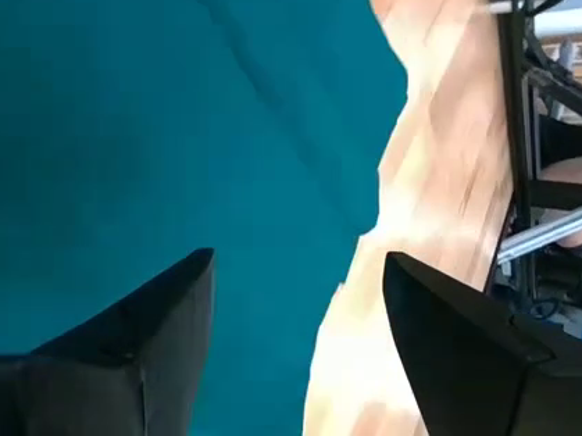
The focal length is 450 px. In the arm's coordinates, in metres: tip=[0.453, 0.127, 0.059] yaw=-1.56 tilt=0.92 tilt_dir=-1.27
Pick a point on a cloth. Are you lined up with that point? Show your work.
Cloth: pixel (59, 117)
Where the gripper would land if lowered vertically: (139, 235)
Offset right in the image ≈ -0.026 m
Offset up in the image ≈ 0.037 m
Image right, in the arm's axes = (cos(yaw), sin(yaw)) = (cos(-1.56), sin(-1.56)) = (0.011, -1.000)
Image up, in the arm's axes = (-sin(yaw), cos(yaw)) = (1.000, 0.011)
Move = offset right * image right + offset up * image up = -0.026 * (0.011, -1.000) + 0.037 * (1.000, 0.011) = (0.037, 0.026) m
Goal = tip + move = (0.453, 0.127) + (0.037, 0.026) = (0.490, 0.153) m
Length of the move = sqrt(0.037^2 + 0.026^2) = 0.045 m
Lined up (within 0.02 m)? 0.045 >= 0.02, so no
